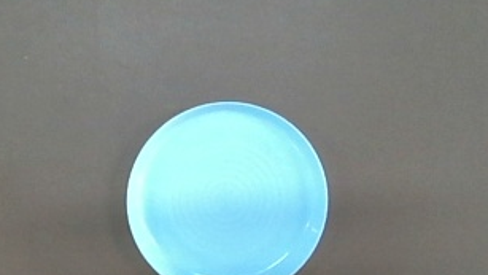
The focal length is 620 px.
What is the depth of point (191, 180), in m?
0.58
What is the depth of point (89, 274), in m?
0.60
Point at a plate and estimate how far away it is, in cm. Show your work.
Pixel: (228, 196)
Endpoints: (127, 201), (326, 201)
Span in pixels = 326 − 127 = 199 px
Real span ≈ 18.5 cm
Distance = focal length × real span ÷ span in pixels = 620 × 18.5 ÷ 199 = 57.6 cm
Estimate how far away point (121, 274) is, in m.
0.60
